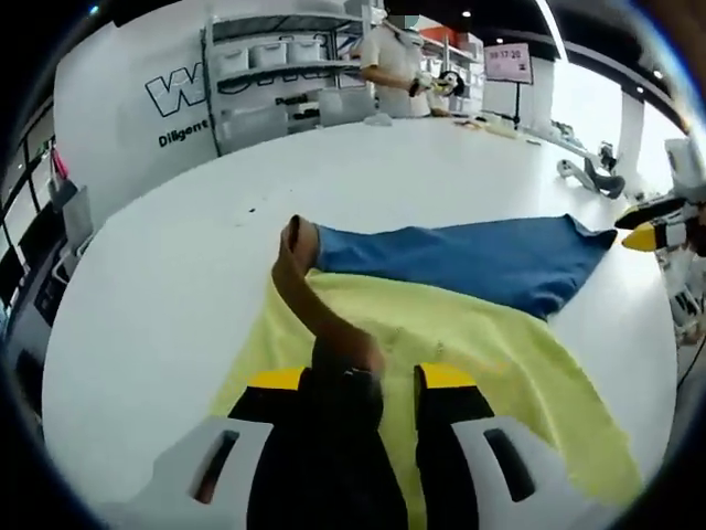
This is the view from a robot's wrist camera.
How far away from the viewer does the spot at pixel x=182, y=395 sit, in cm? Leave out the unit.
10.1
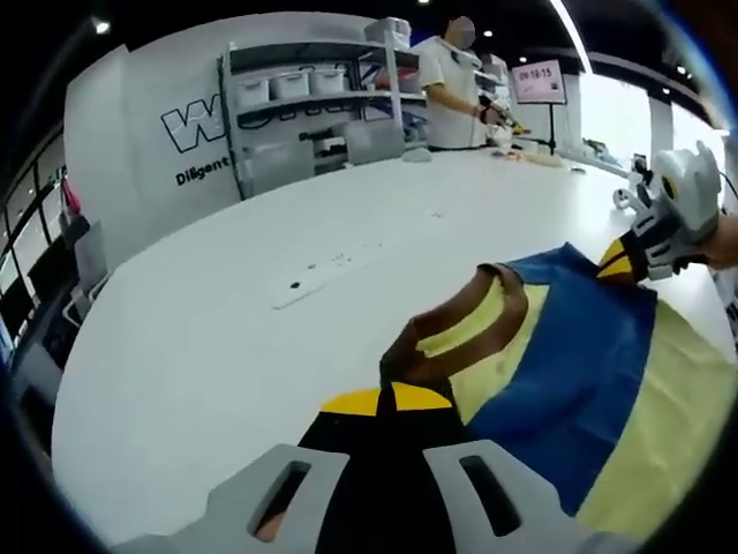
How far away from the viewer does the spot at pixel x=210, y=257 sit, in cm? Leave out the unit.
33.6
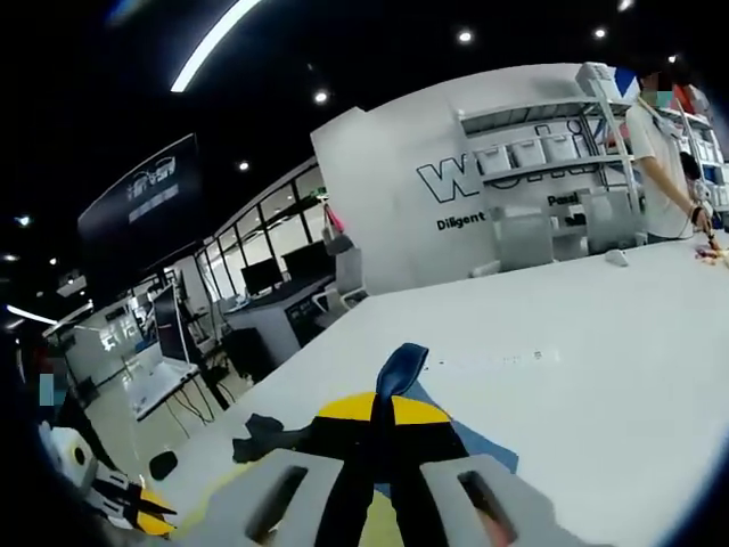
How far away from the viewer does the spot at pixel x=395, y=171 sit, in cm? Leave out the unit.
249.0
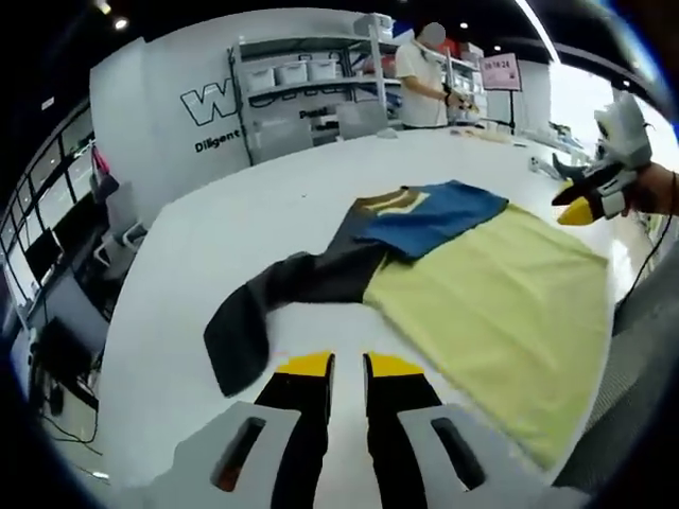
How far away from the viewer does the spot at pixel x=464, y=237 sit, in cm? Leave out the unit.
28.3
